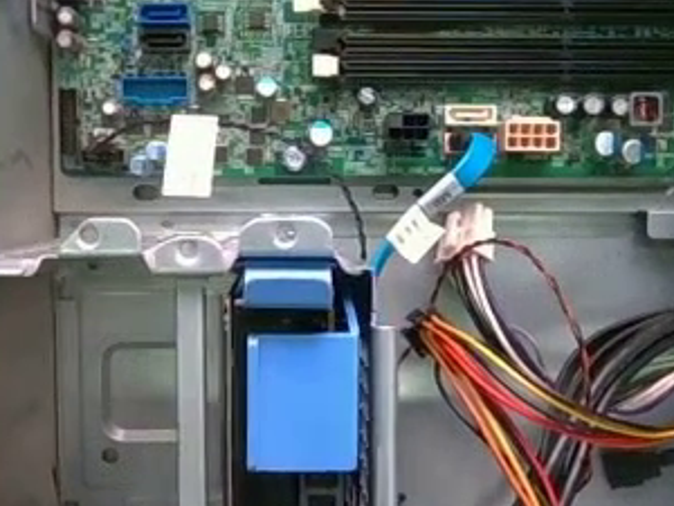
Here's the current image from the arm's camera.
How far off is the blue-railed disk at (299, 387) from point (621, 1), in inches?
Approx. 8.0 inches.
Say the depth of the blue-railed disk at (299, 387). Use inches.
Approx. 6.6 inches.
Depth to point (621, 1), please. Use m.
Approx. 0.304 metres.
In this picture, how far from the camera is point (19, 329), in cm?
Approx. 26.8 centimetres.
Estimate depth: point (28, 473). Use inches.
Approx. 10.7 inches.
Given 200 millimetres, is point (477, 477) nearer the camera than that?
No.
